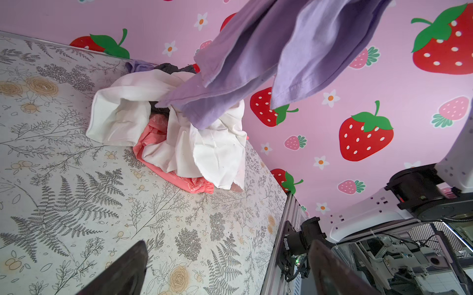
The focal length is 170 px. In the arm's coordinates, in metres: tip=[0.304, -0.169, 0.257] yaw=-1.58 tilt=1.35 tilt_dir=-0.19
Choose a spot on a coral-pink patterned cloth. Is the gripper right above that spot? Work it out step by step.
Coral-pink patterned cloth: pixel (153, 135)
Spot straight below the gripper: below the image
Gap right in the image ~ -0.052 m
Gap up in the image ~ 0.254 m
Image right, in the arm's axes = (cos(yaw), sin(yaw)) = (cos(-1.58), sin(-1.58)) = (-0.009, -1.000)
Image up, in the arm's axes = (-sin(yaw), cos(yaw)) = (1.000, -0.009)
Move = gap right * image right + gap up * image up = -0.052 * (-0.009, -1.000) + 0.254 * (1.000, -0.009) = (0.254, 0.050) m
Goal = tip + move = (0.304, -0.169) + (0.254, 0.050) = (0.558, -0.119) m
Length of the move = sqrt(0.254**2 + 0.050**2) = 0.259 m
Lined up (within 0.02 m)? 0.259 >= 0.02, so no
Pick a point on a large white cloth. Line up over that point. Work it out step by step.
Large white cloth: pixel (196, 153)
Spot straight below the gripper: below the image
Gap right in the image ~ 0.018 m
Gap up in the image ~ 0.183 m
Image right, in the arm's axes = (cos(yaw), sin(yaw)) = (cos(-1.58), sin(-1.58)) = (-0.009, -1.000)
Image up, in the arm's axes = (-sin(yaw), cos(yaw)) = (1.000, -0.009)
Move = gap right * image right + gap up * image up = 0.018 * (-0.009, -1.000) + 0.183 * (1.000, -0.009) = (0.183, -0.020) m
Goal = tip + move = (0.304, -0.169) + (0.183, -0.020) = (0.487, -0.189) m
Length of the move = sqrt(0.183**2 + (-0.020)**2) = 0.184 m
Lined up before the move (within 0.02 m)? 0.184 >= 0.02, so no
